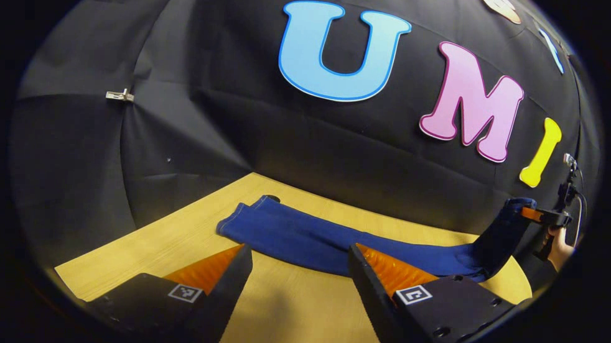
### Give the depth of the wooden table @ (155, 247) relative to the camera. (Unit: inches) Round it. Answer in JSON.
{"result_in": 11}

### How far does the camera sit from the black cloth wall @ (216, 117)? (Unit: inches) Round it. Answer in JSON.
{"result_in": 23}

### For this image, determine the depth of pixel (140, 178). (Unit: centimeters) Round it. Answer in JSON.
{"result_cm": 59}

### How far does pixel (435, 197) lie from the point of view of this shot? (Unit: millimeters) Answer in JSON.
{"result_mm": 527}

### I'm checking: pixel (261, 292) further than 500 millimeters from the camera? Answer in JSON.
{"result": false}

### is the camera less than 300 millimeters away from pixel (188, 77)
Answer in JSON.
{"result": false}

